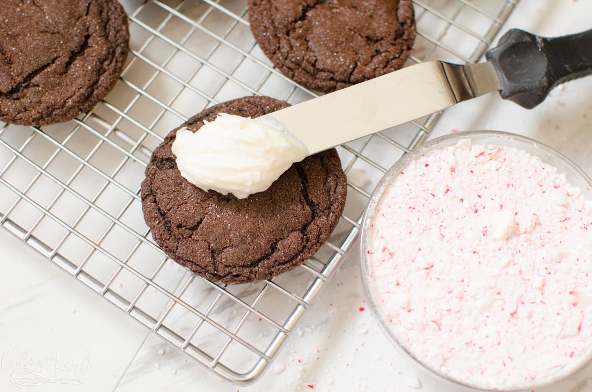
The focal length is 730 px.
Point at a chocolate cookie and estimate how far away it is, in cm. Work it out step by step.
Pixel: (248, 219)
Edge pixels: (145, 214), (342, 207)
Size in pixels = sqrt((342 - 145)**2 + (214 - 207)**2) = 197 px
Real size ~ 7.5 cm
Depth = focal length * real size / size in pixels = 730 * 7.5 / 197 = 27.8 cm
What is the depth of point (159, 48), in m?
0.32
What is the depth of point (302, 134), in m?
0.28
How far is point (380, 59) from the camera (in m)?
0.30
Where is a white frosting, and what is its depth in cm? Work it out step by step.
Pixel: (235, 154)
Edge pixels: (176, 155), (307, 153)
Size in pixels = sqrt((307 - 176)**2 + (155 - 153)**2) = 131 px
Real size ~ 4.8 cm
Depth = focal length * real size / size in pixels = 730 * 4.8 / 131 = 26.7 cm
